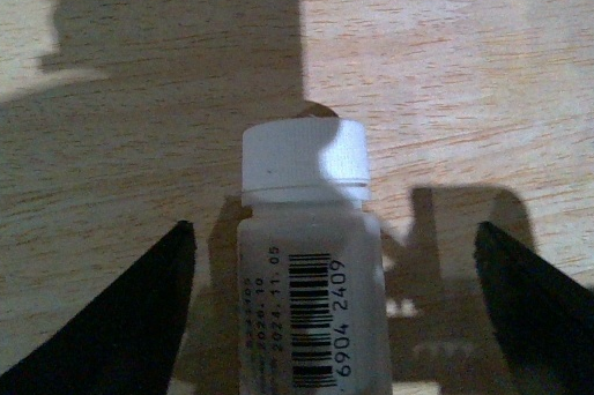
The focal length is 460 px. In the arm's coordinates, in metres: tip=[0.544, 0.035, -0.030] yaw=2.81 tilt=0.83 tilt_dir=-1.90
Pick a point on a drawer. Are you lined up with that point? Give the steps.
Drawer: at (447, 5)
Where the gripper would land if lowered vertically: (333, 239)
Offset right in the picture ≈ 0.032 m
Offset up in the picture ≈ 0.064 m
Picture right, in the arm's axes = (cos(yaw), sin(yaw)) = (cos(2.81), sin(2.81)) = (-0.946, 0.326)
Picture up, in the arm's axes = (-sin(yaw), cos(yaw)) = (-0.326, -0.946)
Move = offset right × picture right + offset up × picture up = 0.032 × (-0.946, 0.326) + 0.064 × (-0.326, -0.946) = (-0.051, -0.050) m
New position = tip + move = (0.544, 0.035) + (-0.051, -0.050) = (0.493, -0.015) m
Length of the move = √((-0.051)² + (-0.050)²) = 0.071 m
Lined up (within 0.02 m)? 0.071 ≥ 0.02, so no
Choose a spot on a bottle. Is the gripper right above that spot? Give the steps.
Bottle: at (309, 305)
Where the gripper would land if lowered vertically: (333, 239)
Offset right in the picture ≈ -0.006 m
Offset up in the picture ≈ -0.013 m
Picture right, in the arm's axes = (cos(yaw), sin(yaw)) = (cos(2.81), sin(2.81)) = (-0.946, 0.326)
Picture up, in the arm's axes = (-sin(yaw), cos(yaw)) = (-0.326, -0.946)
Move = offset right × picture right + offset up × picture up = -0.006 × (-0.946, 0.326) + (-0.013) × (-0.326, -0.946) = (0.010, 0.010) m
New position = tip + move = (0.544, 0.035) + (0.010, 0.010) = (0.554, 0.045) m
Length of the move = √(0.010² + 0.010²) = 0.014 m
Lined up (within 0.02 m)? 0.014 < 0.02, so yes
